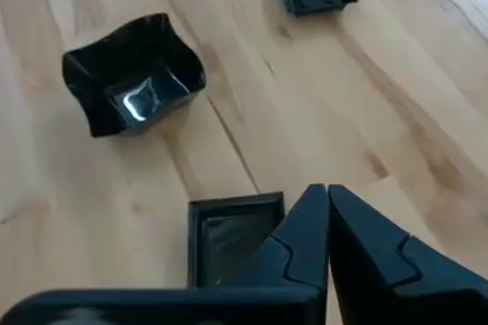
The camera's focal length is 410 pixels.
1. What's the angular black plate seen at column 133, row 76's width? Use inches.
3.4
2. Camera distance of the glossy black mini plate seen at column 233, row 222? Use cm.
26.8
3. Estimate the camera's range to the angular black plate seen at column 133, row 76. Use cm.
31.4
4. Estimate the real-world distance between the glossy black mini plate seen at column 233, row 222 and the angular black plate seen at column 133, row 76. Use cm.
14.1
